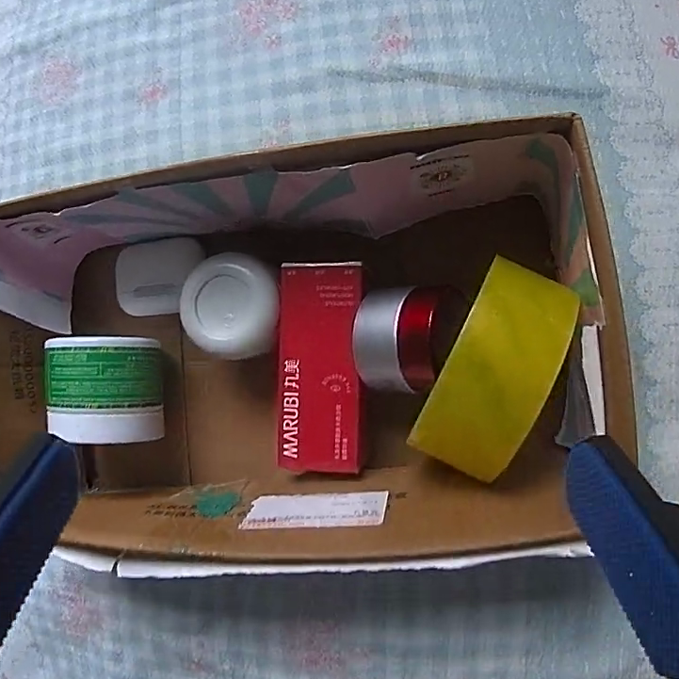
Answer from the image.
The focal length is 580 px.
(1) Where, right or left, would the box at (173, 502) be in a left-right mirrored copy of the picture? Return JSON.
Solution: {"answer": "right"}
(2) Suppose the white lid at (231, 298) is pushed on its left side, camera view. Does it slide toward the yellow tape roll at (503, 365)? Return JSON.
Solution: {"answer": "yes"}
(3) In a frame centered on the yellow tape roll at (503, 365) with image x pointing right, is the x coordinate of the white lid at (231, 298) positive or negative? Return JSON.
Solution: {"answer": "negative"}
